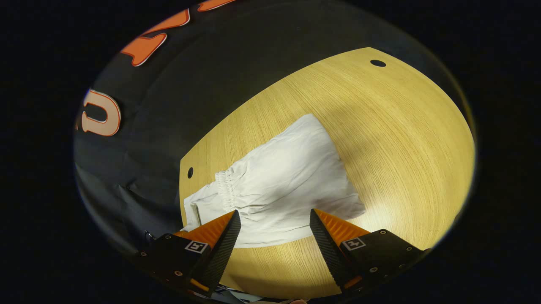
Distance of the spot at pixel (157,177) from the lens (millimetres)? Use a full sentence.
In this image, the depth of the spot at pixel (157,177) is roughly 575 mm.

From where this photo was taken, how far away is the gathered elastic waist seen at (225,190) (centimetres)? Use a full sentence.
The z-distance from the camera to the gathered elastic waist seen at (225,190) is 32.3 cm.

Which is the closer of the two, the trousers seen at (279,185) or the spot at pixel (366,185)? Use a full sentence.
Of the two, the trousers seen at (279,185) and the spot at pixel (366,185), the one nearest the camera is the spot at pixel (366,185).

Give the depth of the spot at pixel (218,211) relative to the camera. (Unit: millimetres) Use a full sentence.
The spot at pixel (218,211) appears at a camera distance of 342 mm.

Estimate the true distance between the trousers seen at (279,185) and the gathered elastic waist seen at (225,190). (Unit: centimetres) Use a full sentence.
Taking depth into account, the trousers seen at (279,185) and the gathered elastic waist seen at (225,190) are 15.6 cm apart.

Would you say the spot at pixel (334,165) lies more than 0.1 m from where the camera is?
yes

